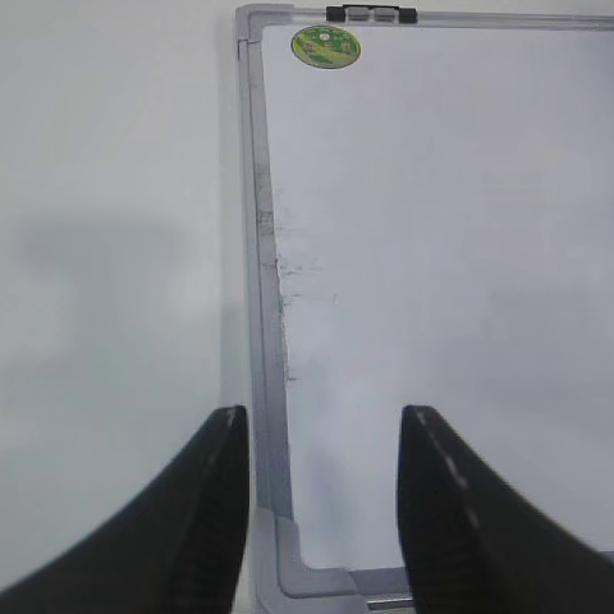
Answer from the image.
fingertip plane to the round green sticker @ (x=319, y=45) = 44 cm
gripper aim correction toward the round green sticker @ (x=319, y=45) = Left by 0 cm; up by 7 cm
